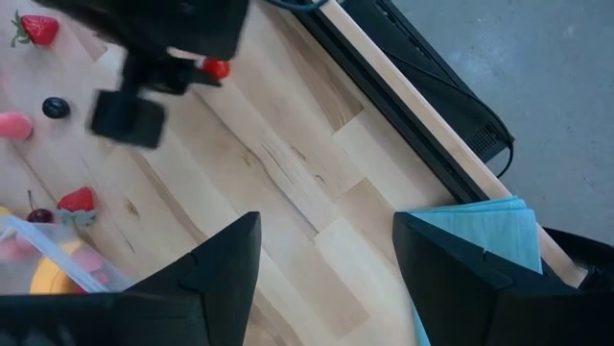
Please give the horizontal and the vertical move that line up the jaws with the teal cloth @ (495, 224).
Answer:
Translate 162 millimeters right and 88 millimeters down.
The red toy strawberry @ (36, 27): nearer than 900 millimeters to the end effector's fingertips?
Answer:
yes
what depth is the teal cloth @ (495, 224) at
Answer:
281 millimeters from the camera.
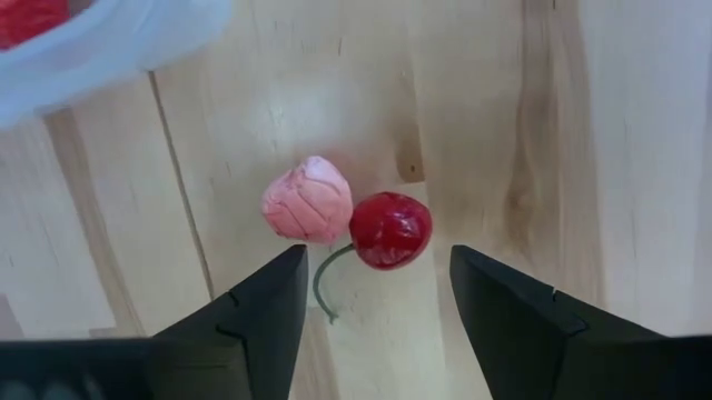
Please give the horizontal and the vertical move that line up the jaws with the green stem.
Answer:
Translate 22 millimeters left and 15 millimeters down.
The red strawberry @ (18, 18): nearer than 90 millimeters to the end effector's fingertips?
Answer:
no
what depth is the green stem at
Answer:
134 millimeters from the camera.
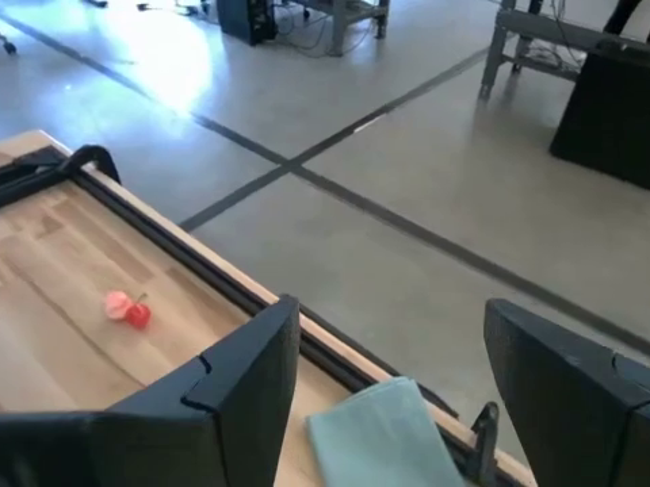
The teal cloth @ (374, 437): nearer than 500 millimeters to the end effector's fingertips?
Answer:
yes
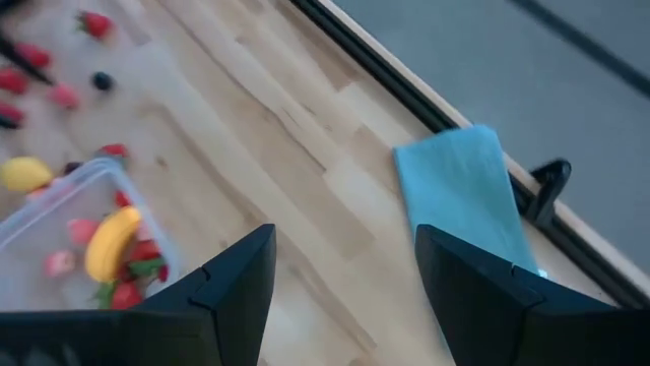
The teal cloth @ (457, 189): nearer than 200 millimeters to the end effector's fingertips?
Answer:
no
